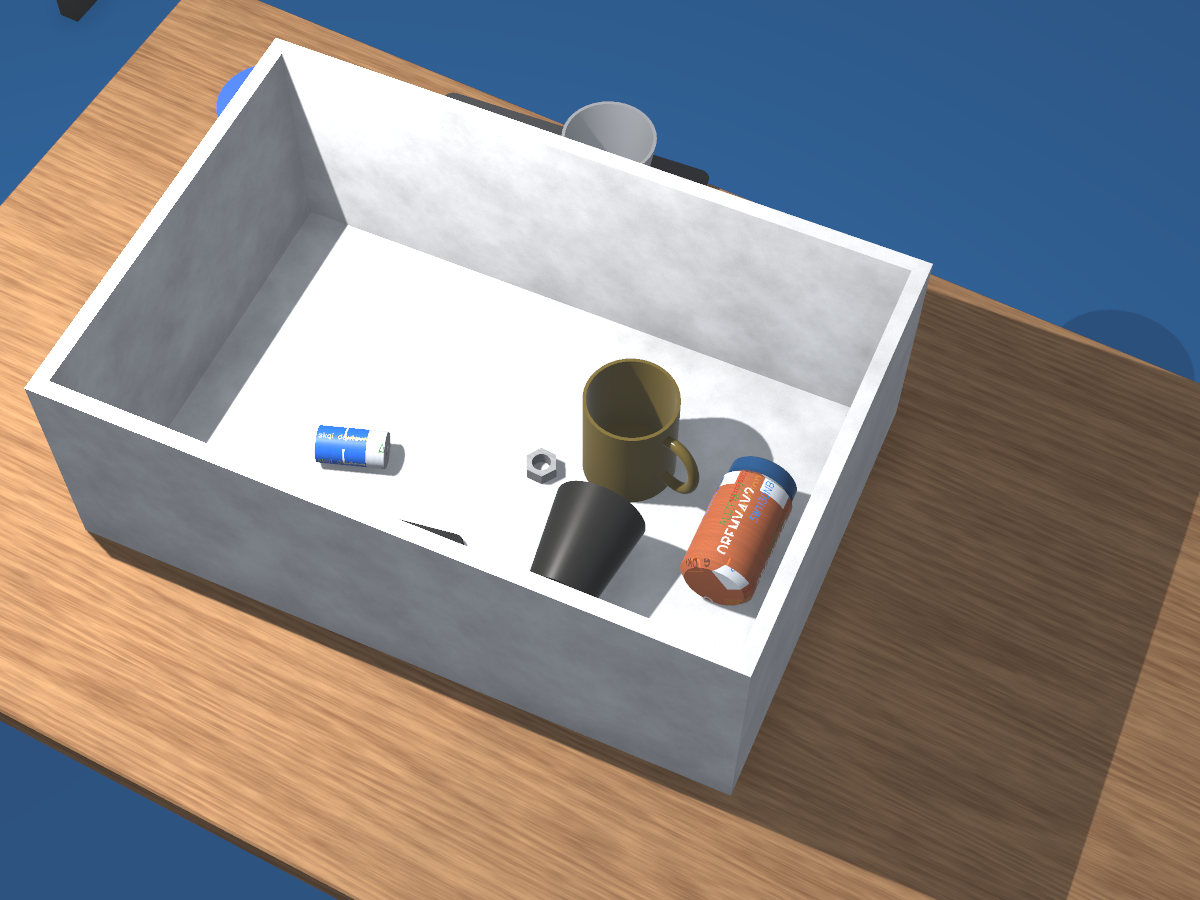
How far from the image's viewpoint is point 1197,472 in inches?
68.68

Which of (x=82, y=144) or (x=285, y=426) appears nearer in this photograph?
(x=285, y=426)

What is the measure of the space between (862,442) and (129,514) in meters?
0.60

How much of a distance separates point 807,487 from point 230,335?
1.786 ft

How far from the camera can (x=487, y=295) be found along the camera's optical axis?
183.7 centimetres

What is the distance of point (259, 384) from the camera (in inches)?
70.17

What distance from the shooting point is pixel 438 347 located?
1805mm

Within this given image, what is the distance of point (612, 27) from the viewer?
130.29 inches

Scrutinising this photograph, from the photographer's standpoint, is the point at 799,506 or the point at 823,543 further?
the point at 799,506

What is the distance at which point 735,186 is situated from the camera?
3.13 m

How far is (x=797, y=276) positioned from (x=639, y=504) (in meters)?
0.24

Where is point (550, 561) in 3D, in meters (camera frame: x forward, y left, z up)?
(1.610, 0.040, -0.091)

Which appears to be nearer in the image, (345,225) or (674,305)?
(674,305)

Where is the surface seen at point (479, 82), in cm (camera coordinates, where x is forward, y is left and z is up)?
(324.2, 19.8, 60.3)

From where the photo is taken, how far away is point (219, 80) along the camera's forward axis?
6.492 ft

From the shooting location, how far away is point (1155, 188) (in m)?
3.13

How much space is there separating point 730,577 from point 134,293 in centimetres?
53.8
